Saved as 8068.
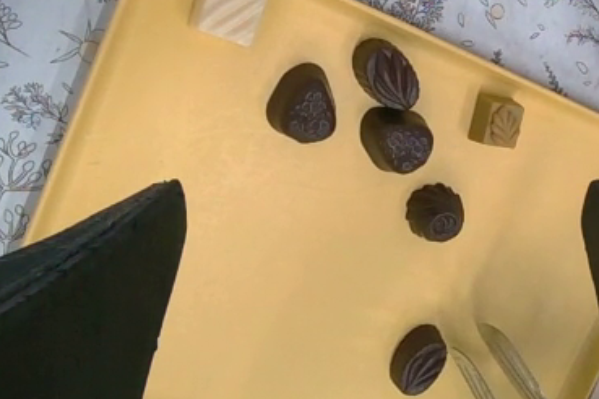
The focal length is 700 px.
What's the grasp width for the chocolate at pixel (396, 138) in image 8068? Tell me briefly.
In reality, the chocolate at pixel (396, 138) in image 8068 is 3.3 cm wide.
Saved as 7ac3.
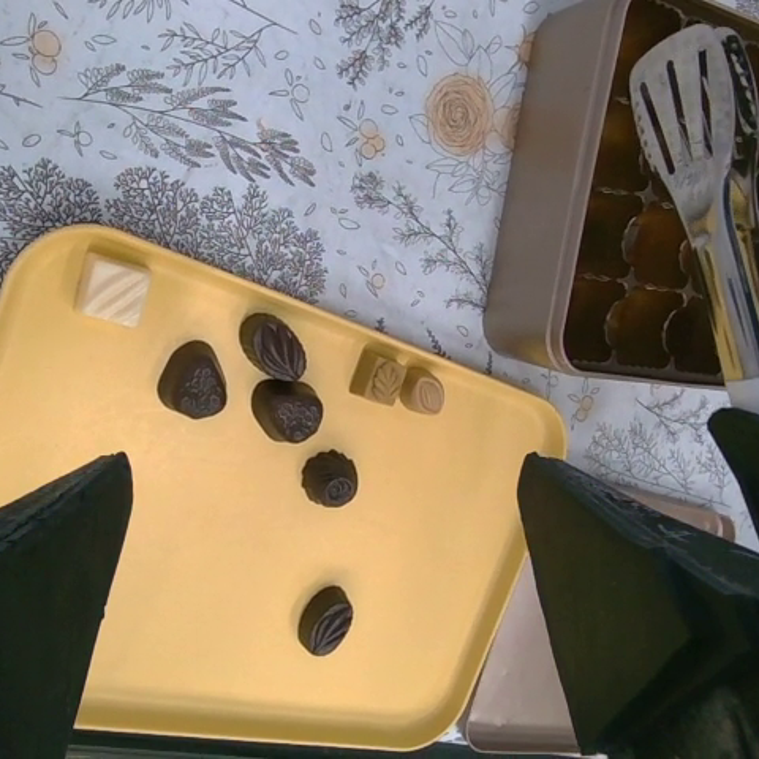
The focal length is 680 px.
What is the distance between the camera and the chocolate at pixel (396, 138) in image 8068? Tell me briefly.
In camera coordinates, the chocolate at pixel (396, 138) in image 8068 has a depth of 31.5 cm.
